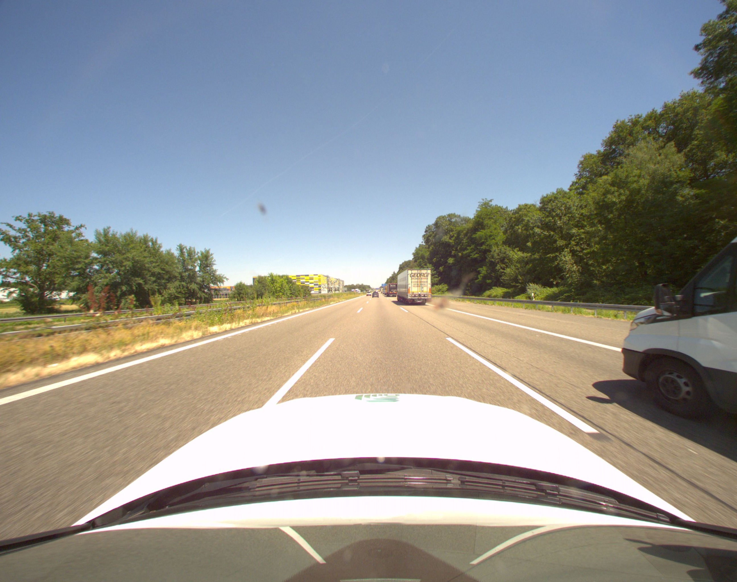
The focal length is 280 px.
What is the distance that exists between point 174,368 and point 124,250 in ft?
137

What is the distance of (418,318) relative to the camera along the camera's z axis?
15345mm

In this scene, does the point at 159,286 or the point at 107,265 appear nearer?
the point at 107,265

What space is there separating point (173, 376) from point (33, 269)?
83585 millimetres

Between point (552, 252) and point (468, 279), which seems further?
point (468, 279)

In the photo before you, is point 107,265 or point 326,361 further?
point 107,265

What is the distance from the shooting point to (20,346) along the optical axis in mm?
5633

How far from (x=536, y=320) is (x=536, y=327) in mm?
2950

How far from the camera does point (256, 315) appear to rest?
1598 centimetres

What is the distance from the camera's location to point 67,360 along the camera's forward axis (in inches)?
239

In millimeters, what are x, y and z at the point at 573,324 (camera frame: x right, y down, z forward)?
(8716, 1503, 12046)

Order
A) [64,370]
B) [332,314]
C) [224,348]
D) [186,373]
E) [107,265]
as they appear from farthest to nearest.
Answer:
[107,265] → [332,314] → [224,348] → [64,370] → [186,373]

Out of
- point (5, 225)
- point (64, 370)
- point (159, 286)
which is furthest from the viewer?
point (5, 225)

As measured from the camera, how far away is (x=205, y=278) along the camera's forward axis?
49859 mm

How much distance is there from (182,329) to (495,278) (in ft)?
202

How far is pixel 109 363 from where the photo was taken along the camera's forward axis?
5.96 metres

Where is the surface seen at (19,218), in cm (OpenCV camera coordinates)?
(-7907, -1566, 6150)

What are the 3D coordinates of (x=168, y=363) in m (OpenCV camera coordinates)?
(-4.42, 1.59, 5.94)

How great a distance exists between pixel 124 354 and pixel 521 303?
29665mm

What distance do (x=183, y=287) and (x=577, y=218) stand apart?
212 feet

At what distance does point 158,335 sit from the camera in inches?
338

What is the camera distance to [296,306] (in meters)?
24.8

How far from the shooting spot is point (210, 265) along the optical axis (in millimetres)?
52178
